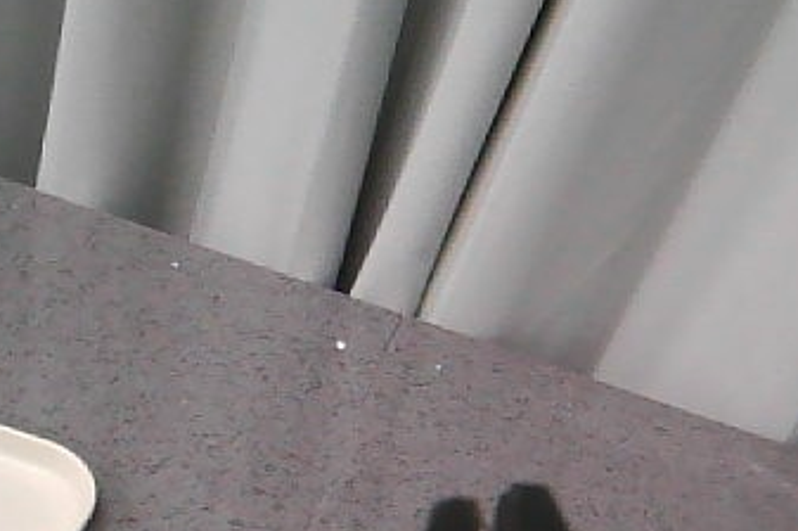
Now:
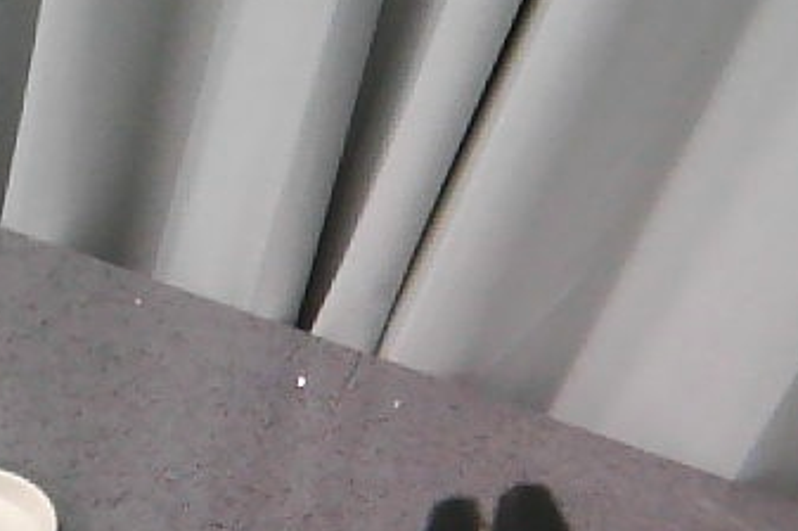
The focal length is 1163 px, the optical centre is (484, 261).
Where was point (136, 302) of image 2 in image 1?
[173, 265]
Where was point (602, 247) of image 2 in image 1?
[647, 206]
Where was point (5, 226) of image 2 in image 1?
[40, 190]
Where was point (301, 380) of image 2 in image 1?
[341, 343]
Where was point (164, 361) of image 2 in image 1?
[202, 326]
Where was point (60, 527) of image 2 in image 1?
[99, 494]
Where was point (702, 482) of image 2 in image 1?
[751, 445]
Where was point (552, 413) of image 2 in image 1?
[597, 376]
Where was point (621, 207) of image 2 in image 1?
[667, 164]
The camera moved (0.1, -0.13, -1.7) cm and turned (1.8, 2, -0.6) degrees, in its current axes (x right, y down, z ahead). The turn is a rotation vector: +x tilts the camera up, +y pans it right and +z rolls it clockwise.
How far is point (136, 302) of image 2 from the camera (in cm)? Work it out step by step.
Match in image 1: (173, 265)
Lens distortion: small
Without the rotation = (173, 265) rotated by (-1.8, -2, 0.6) degrees = (129, 298)
Parallax in x = 129 − 136 = -7 px, too small to triangulate
Depth by eye ≈ 68.2 cm
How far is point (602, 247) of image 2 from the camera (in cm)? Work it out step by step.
Match in image 1: (647, 206)
Lens distortion: small
Without the rotation = (647, 206) rotated by (-1.8, -2, 0.6) degrees = (606, 244)
Parallax in x = 606 − 602 = 4 px, too small to triangulate
Depth by eye ≈ 70.1 cm
